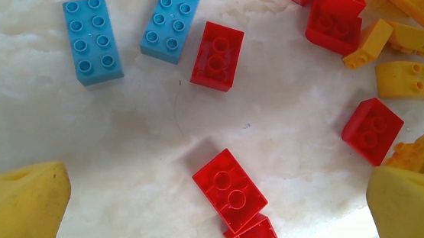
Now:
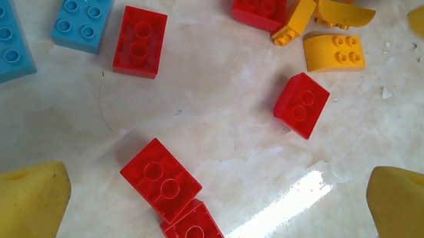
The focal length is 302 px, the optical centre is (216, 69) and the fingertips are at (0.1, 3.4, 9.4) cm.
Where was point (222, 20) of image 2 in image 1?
[294, 40]
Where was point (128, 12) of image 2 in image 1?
[208, 27]
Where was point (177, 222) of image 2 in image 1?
[242, 233]
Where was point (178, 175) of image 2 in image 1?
[245, 187]
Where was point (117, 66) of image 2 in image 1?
[195, 77]
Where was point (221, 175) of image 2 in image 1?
[285, 192]
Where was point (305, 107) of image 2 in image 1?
[376, 133]
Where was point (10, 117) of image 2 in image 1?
[99, 114]
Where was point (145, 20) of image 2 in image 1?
[223, 36]
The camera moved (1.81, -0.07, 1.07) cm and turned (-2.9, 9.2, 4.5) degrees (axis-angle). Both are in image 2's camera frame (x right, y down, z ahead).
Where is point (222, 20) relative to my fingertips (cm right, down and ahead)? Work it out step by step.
Same point in image 1: (294, 40)
Lens distortion: small
Without the rotation = (294, 40) rotated by (2.9, -9.2, -4.5) degrees = (241, 21)
Disparity in x = 241 - 222 = 19 px
Pixels from centre = 241 - 216 = 25 px
Depth = (focal length * move right - pixels from centre * move ahead) / disparity = (302 * 1.81 - 25 * 1.07) / 19 = (546.62 - 26.75) / 19 = 519.87 / 19 = 27.4 cm
Right of the camera = (x - centre x) * depth / focal length = (222 - 216) * 27.4 / 302 = 0.5 cm
Down from the camera = (y - centre y) * depth / focal length = (20 - 69) * 27.4 / 302 = -4.4 cm
Offset = (right, down, depth) - fingertips = (0.5, -4.4, 27.4) - (0.1, 3.4, 9.4) = (0.4, -7.8, 18.0) cm
Between the fingers? no
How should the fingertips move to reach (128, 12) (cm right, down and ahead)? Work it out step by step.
Same point in image 1: (208, 27)
Lens distortion: small
Without the rotation = (208, 27) rotated by (2.9, -9.2, -4.5) degrees = (155, 13)
Disparity in x = 155 - 128 = 27 px
Pixels from centre = 155 - 216 = -61 px
Depth = (focal length * move right - pixels from centre * move ahead) / disparity = (302 * 1.81 - (-61) * 1.07) / 27 = (546.62 - (-65.27)) / 27 = 611.89 / 27 = 22.7 cm
Right of the camera = (x - centre x) * depth / focal length = (128 - 216) * 22.7 / 302 = -6.6 cm
Down from the camera = (y - centre y) * depth / focal length = (12 - 69) * 22.7 / 302 = -4.3 cm
Offset = (right, down, depth) - fingertips = (-6.6, -4.3, 22.7) - (0.1, 3.4, 9.4) = (-6.7, -7.7, 13.3) cm
Between the fingers? no
